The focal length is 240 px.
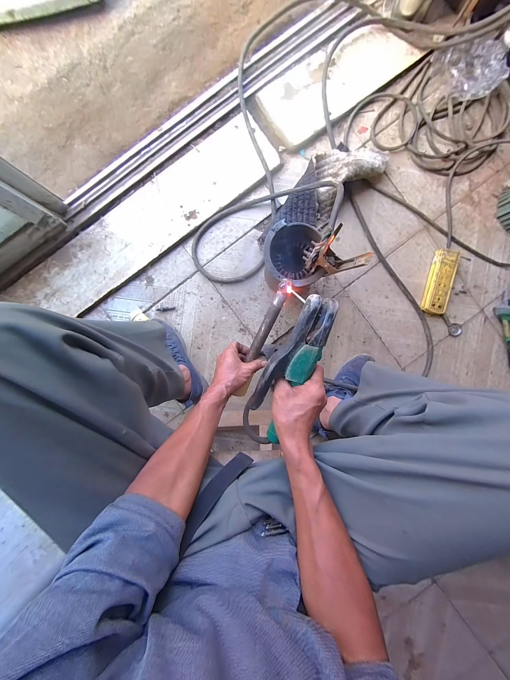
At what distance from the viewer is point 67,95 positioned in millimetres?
577

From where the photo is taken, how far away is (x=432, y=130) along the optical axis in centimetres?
67.1

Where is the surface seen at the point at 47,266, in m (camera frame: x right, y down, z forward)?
(-0.559, -0.199, 0.639)

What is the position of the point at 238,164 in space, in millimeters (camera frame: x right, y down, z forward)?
(-47, -487, 658)

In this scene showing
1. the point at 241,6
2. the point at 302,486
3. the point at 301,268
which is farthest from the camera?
the point at 241,6

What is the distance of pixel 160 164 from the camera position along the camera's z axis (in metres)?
0.65

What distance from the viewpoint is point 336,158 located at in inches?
25.11

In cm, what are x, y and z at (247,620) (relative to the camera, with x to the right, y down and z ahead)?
(-0.7, 25.9, 21.9)

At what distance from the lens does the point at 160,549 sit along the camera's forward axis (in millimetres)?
248

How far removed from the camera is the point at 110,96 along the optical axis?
0.60 metres

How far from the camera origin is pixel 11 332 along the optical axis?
21.7 cm

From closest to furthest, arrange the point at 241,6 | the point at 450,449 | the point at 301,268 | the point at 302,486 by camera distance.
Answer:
the point at 450,449, the point at 302,486, the point at 301,268, the point at 241,6

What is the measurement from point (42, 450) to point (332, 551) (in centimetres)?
35.2

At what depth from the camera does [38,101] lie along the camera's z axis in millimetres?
564

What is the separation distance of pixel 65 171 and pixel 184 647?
92.4 centimetres

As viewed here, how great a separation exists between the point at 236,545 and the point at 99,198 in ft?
2.70

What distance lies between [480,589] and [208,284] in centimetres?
123.9

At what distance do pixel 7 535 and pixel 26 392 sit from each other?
0.63 metres

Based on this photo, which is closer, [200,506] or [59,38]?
[200,506]

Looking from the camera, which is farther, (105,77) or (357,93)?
(357,93)

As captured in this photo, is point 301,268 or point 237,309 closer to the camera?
point 301,268

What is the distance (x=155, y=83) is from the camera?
61.9 centimetres

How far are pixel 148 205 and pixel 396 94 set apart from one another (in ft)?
2.50
